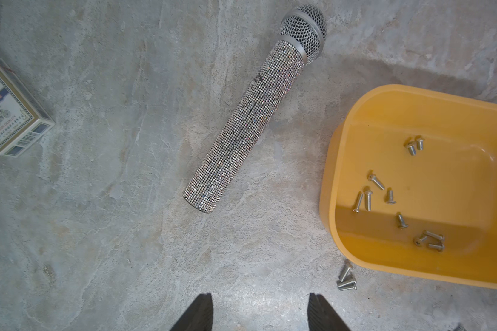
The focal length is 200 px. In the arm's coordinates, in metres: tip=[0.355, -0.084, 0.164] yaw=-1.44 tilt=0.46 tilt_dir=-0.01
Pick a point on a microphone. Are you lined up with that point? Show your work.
Microphone: at (298, 47)
Going straight down, the gripper lands at: (254, 226)
Gap right in the image: about 0.043 m
Gap up in the image: about 0.177 m
Image right, in the arm's axes = (cos(yaw), sin(yaw)) = (cos(-1.44), sin(-1.44)) = (0.130, -0.991)
Image up, in the arm's axes = (-sin(yaw), cos(yaw)) = (0.991, 0.130)
Move = gap right * image right + gap up * image up = 0.043 * (0.130, -0.991) + 0.177 * (0.991, 0.130) = (0.181, -0.020) m
Target = tip + move = (0.355, -0.084) + (0.181, -0.020) = (0.536, -0.104) m
Distance to move = sqrt(0.181^2 + (-0.020)^2) = 0.182 m
Lined up (within 0.02 m)? 0.182 >= 0.02, so no
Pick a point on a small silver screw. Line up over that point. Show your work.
Small silver screw: at (373, 179)
Going straight down, the gripper lands at: (254, 226)
Gap right in the image: about 0.146 m
Gap up in the image: about 0.054 m
Image right, in the arm's axes = (cos(yaw), sin(yaw)) = (cos(-1.44), sin(-1.44)) = (0.130, -0.991)
Image up, in the arm's axes = (-sin(yaw), cos(yaw)) = (0.991, 0.130)
Move = gap right * image right + gap up * image up = 0.146 * (0.130, -0.991) + 0.054 * (0.991, 0.130) = (0.072, -0.138) m
Target = tip + move = (0.355, -0.084) + (0.072, -0.138) = (0.427, -0.222) m
Distance to move = sqrt(0.072^2 + (-0.138)^2) = 0.156 m
Lined up before the move (within 0.02 m)? 0.156 >= 0.02, so no
